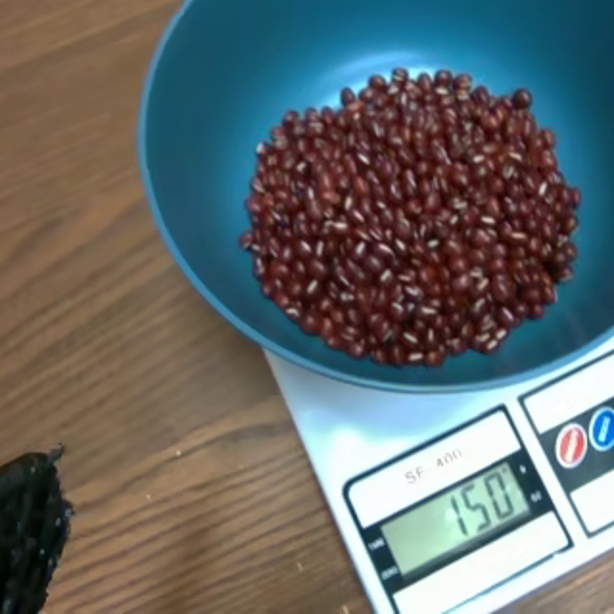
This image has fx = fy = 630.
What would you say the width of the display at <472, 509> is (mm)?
about 20 mm

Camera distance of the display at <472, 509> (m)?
about 0.225 m

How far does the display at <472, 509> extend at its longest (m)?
about 0.051 m

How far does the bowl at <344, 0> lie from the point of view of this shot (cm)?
about 23.6 cm

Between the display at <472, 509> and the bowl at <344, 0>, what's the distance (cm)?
about 19.5 cm

